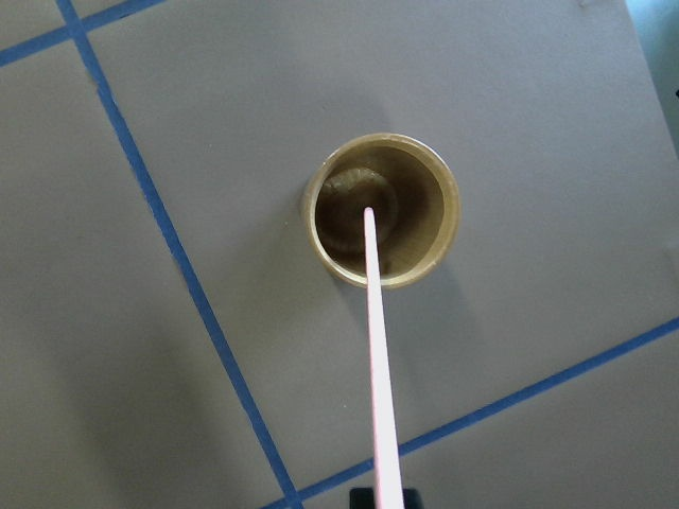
Q: distance between the surface at column 196, row 223 and the surface at column 245, row 311, in cm? Answer: 7.7 centimetres
What's the depth of the surface at column 570, row 353 in this frame, in cm? Answer: 41.0 centimetres
Check whether the distance from the camera to the surface at column 592, row 325 exceeds 20 centimetres. Return a boolean. Answer: True
Can you tell how far the surface at column 474, row 347 is from the camera, in cm? Answer: 40.2 centimetres
The surface at column 196, row 223: more than 20 centimetres from the lens or not? Return a boolean. Answer: True
In this picture, how far from the camera is the surface at column 219, row 259, in cm? Answer: 37.7 centimetres
Quick one: depth of the surface at column 245, row 311, in cm? Answer: 38.3 centimetres
How far off is the surface at column 136, row 357 from whoever took this picture, in cm? Answer: 37.8 centimetres
